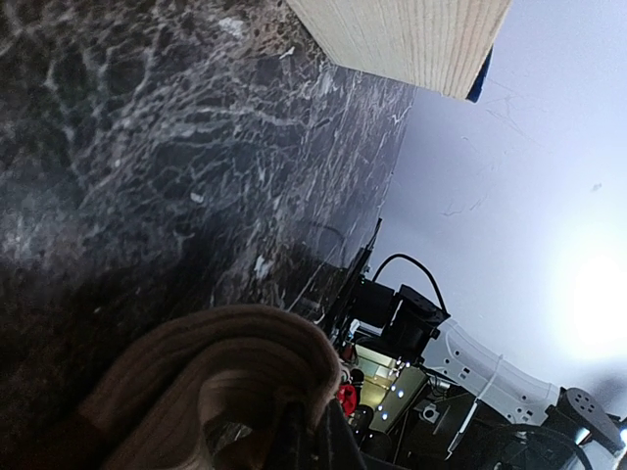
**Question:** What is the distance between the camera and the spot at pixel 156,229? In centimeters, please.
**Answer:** About 6.7 centimeters.

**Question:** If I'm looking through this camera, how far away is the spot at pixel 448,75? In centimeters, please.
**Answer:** Somewhere near 8.9 centimeters.

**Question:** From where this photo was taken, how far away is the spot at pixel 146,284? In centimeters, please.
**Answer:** 7.0 centimeters or so.

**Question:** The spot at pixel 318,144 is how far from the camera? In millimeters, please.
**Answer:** 145 millimeters.

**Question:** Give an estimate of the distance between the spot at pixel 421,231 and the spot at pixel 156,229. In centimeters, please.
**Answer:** Approximately 62.8 centimeters.

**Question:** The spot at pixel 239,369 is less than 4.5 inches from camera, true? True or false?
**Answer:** true

